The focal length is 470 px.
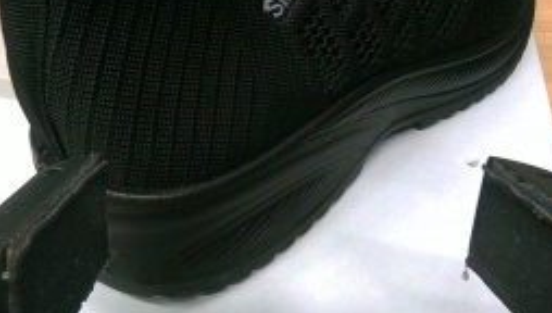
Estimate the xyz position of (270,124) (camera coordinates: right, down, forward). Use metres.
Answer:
(-0.002, -0.009, 0.137)

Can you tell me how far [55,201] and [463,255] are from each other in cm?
12.8

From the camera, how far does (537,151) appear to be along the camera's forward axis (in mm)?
191

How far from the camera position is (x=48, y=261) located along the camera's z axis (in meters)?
0.068

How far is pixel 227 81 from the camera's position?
130mm

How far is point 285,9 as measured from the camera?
142mm

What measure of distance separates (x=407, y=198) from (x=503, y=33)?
0.090m

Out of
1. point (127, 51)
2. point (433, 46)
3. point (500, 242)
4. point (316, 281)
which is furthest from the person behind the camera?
point (433, 46)

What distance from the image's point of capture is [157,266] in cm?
13.2

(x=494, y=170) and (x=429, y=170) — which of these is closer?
(x=494, y=170)

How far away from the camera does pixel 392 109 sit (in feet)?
0.576

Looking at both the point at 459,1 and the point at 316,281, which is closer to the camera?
the point at 316,281

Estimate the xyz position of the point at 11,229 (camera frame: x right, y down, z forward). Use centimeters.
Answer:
(-3.7, 1.0, 6.3)

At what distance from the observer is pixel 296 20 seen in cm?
14.3

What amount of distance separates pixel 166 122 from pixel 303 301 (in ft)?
0.220

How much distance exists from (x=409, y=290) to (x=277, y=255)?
0.042m

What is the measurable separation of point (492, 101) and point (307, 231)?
0.111m

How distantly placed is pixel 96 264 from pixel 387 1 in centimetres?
12.8

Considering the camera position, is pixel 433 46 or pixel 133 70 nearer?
pixel 133 70

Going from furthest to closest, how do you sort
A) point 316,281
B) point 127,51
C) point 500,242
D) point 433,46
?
point 433,46 > point 316,281 > point 127,51 > point 500,242

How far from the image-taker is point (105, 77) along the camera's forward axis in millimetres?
117

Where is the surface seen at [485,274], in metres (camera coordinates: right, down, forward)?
(0.043, 0.024, 0.100)

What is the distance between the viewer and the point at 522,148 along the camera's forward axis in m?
0.191
